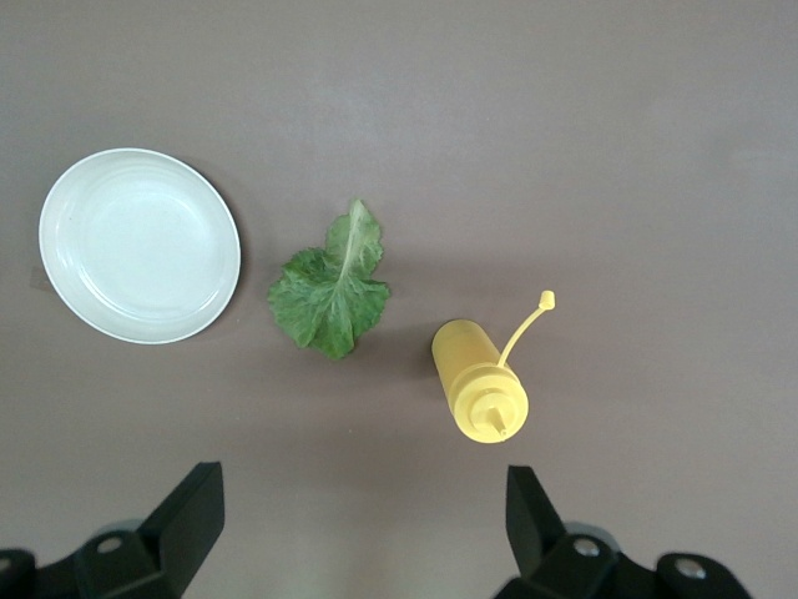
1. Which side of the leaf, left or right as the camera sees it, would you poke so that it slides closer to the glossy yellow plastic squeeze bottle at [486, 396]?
Left.
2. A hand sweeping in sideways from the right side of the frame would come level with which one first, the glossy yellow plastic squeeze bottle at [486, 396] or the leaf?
The glossy yellow plastic squeeze bottle.
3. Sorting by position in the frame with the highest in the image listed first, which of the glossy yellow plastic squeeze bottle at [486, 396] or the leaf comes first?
The leaf.
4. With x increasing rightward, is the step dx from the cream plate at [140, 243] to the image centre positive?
Yes.
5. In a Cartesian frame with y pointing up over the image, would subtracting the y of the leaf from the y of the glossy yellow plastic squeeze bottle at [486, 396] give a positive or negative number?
Negative.
